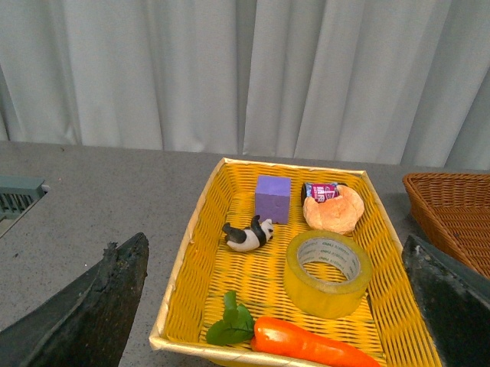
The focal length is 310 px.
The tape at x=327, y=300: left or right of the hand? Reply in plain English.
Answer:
With respect to the fingers, the tape at x=327, y=300 is located on the right.
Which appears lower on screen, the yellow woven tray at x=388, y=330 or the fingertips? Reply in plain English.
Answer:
In the picture, the yellow woven tray at x=388, y=330 appears lower than the fingertips.
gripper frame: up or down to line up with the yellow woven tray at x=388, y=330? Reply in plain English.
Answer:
For pointing at the yellow woven tray at x=388, y=330, the required vertical shift in the gripper's frame is down.
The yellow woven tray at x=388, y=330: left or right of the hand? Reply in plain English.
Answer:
With respect to the fingers, the yellow woven tray at x=388, y=330 is located on the right.
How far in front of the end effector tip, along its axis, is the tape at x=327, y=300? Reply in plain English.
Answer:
For the fingertips to be even with the tape at x=327, y=300, the arm must advance 16.2 centimeters.
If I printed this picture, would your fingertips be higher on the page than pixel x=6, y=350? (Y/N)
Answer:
Y.
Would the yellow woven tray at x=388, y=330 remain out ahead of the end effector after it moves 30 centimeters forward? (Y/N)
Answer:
N
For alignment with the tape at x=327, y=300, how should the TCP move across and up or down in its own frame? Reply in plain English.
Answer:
In the gripper's own frame, pointing the fingers straight at the tape at x=327, y=300 calls for a shift of 8.6 centimeters right and 22.3 centimeters down.
